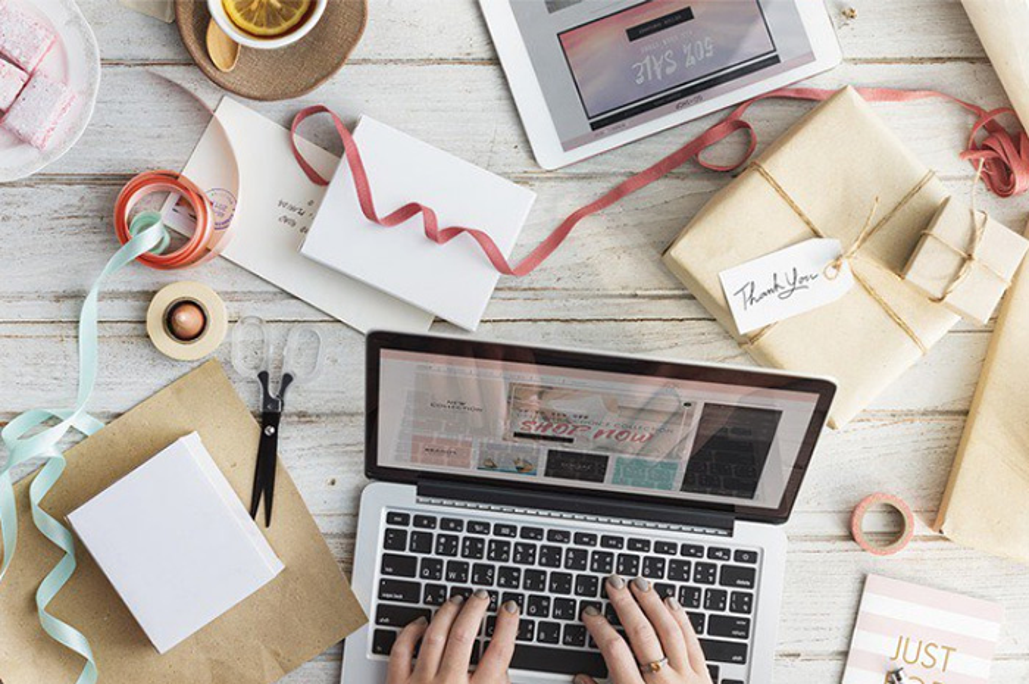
How far from the camera would you say the gift tag at (785, 284) is?
a: 58.6 inches b: 40.9 inches c: 84.1 inches
b
What gripper opening do I need for the white notepad at (406, 243)?
a: 7.4 inches b: 4.3 inches
b
what depth is the scissors at (269, 399) at
a: 68.9 inches b: 15.5 inches c: 25.5 inches d: 41.9 inches
d
For a 2 inches opening, is the white card at (284, 218) narrow enough?
a: Yes b: No
b
Width of the scissors at (269, 399) please.
a: 0.7 inches b: 1.2 inches c: 2.2 inches
c
